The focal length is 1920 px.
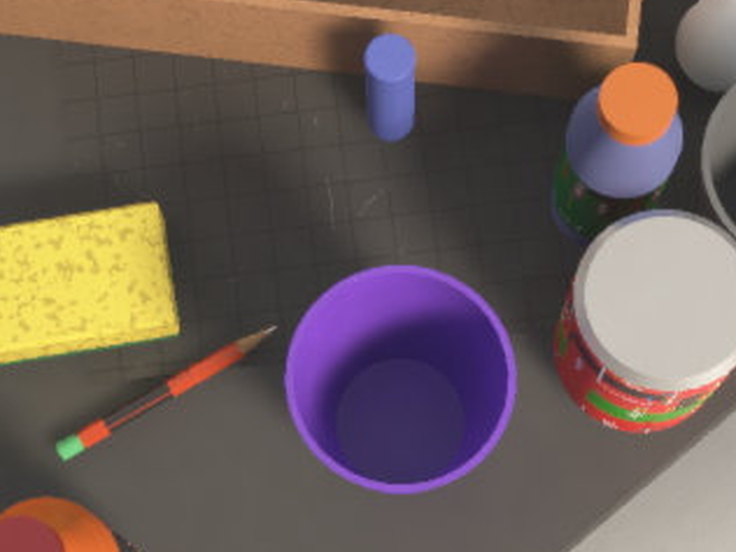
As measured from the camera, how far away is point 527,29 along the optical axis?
0.831 m

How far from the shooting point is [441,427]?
0.864 m

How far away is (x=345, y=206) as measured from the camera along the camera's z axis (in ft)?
2.924

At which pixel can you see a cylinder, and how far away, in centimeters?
(390, 87), 82.4 centimeters

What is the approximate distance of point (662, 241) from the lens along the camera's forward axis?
0.772 metres

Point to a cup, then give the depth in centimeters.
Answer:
(401,378), 86.9 centimeters

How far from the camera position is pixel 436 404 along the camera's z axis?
0.866 m

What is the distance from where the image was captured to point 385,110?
85.5 centimetres
